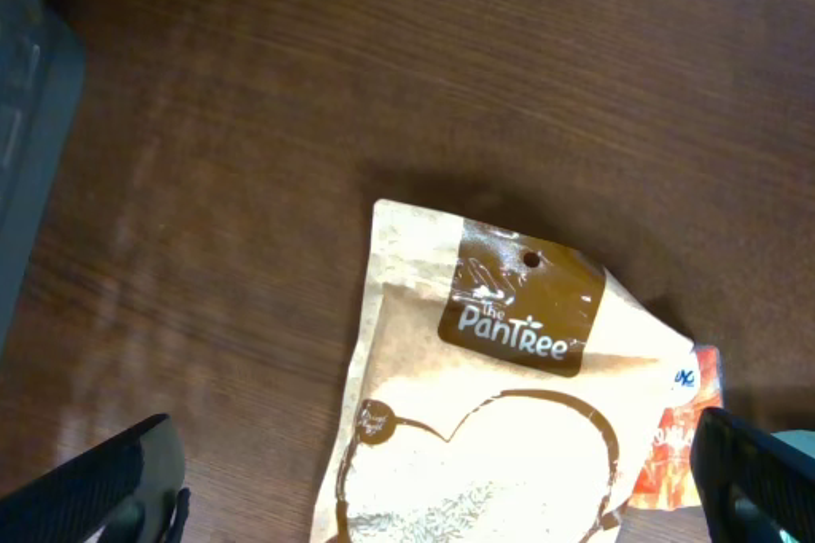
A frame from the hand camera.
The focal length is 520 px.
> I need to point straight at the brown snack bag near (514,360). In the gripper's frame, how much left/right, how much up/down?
3.6 centimetres to the right; 8.0 centimetres down
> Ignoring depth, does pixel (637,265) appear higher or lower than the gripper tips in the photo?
higher
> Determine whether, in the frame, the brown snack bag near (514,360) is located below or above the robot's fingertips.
above
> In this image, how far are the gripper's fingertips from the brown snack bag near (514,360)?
approx. 15.6 centimetres
